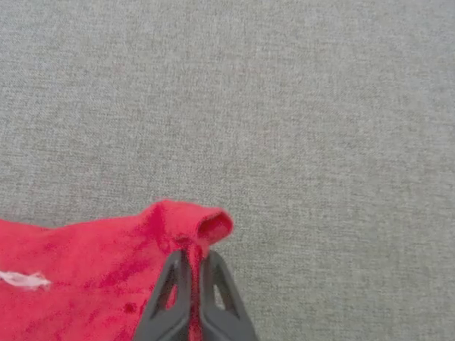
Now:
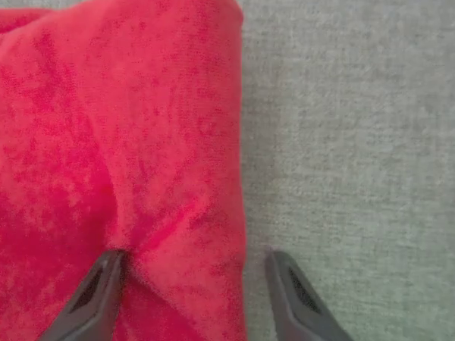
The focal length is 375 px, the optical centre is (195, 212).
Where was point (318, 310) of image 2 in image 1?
on the gripper
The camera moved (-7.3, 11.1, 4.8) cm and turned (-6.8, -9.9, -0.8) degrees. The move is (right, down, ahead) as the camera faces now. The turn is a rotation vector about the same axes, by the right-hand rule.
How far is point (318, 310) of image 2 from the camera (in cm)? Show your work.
In image 1: it moves with the camera, so can't triangulate
Estimated depth ≈ 8.5 cm
